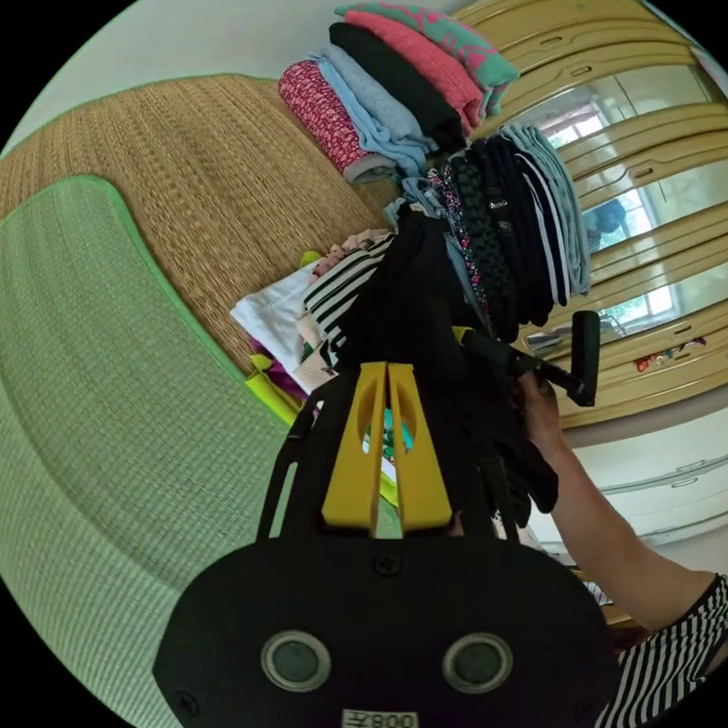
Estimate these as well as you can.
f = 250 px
- Which of these is closer to the viewer: the spot at <353, 455> or the spot at <214, 420>?
- the spot at <353, 455>
- The spot at <309, 246> is how far from the camera? A rough figure will do. Don't use digits.
- thirty-two centimetres
- Compute the depth of the spot at <604, 369> in camera coordinates. A rough figure will do. Don't use digits.
- sixty-four centimetres
- Quick one: depth of the spot at <436, 458>? A rough figure will do. Don't use digits.
- seven centimetres
- whats closer to the camera the spot at <346, 448> or the spot at <176, 261>
- the spot at <346, 448>
- Give me the direct distance from the spot at <309, 246> to the spot at <176, 261>. A rough figure will do. Don't use digits.
- seventeen centimetres
